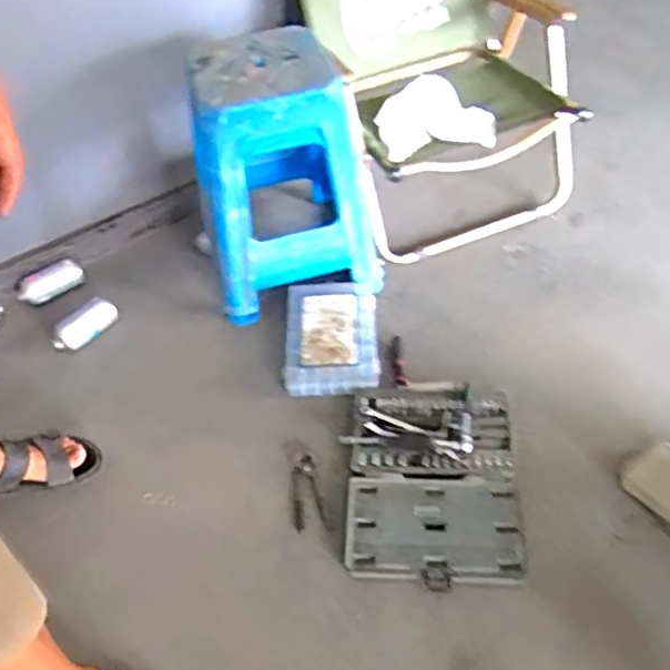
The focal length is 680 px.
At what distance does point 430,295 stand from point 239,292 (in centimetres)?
43.5

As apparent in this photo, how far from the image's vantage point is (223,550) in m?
1.157

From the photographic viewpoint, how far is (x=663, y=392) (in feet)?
4.428

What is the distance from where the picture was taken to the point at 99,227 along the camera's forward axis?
1694 mm

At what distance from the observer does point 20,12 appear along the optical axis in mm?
1845

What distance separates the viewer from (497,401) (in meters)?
1.313

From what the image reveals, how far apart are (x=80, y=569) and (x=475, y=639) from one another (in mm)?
648

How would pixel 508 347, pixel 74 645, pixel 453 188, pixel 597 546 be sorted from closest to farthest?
pixel 74 645
pixel 597 546
pixel 508 347
pixel 453 188

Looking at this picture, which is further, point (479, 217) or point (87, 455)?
point (479, 217)

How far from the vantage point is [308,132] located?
1.344 metres

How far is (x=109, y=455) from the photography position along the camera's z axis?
1296 millimetres

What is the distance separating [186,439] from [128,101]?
0.965 m

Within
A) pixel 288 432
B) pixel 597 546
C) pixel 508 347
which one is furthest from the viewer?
pixel 508 347

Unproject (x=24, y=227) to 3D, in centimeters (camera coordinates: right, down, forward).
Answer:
(-76.5, -26.4, 167.2)

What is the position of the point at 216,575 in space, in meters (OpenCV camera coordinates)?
(-0.198, 0.402, 1.129)

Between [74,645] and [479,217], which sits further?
[479,217]

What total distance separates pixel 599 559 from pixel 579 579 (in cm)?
4.9

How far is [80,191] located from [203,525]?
98.4 cm

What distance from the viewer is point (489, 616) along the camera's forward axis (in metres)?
1.050

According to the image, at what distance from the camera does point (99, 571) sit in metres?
1.120

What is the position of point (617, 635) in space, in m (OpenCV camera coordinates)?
(0.451, 0.479, 1.077)

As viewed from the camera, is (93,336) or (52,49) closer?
(93,336)

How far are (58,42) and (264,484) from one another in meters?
1.364
